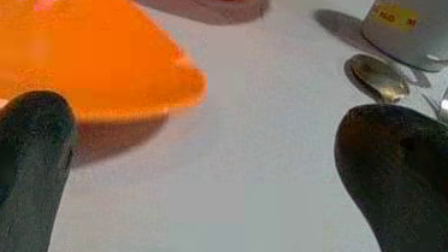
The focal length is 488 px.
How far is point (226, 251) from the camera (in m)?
0.165
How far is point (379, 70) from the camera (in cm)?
34.1
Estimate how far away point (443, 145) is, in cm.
7.5
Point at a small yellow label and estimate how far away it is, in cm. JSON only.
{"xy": [398, 16], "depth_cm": 37.7}
